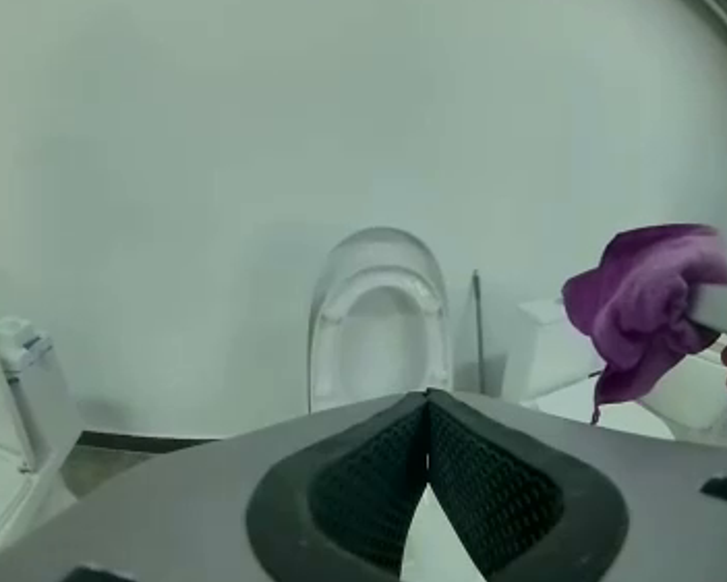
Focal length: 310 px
Is the surface at (549,166) further away from the camera than the surface at (419,301)? Return a boolean. true
Looking at this photo, what's the depth of the surface at (636,17)? 34.3 inches
please estimate depth for the surface at (686,73) 40.1 inches
From this vantage point, how far off is the surface at (272,216)? 39.9 inches
please estimate depth for the surface at (361,121) 37.1 inches
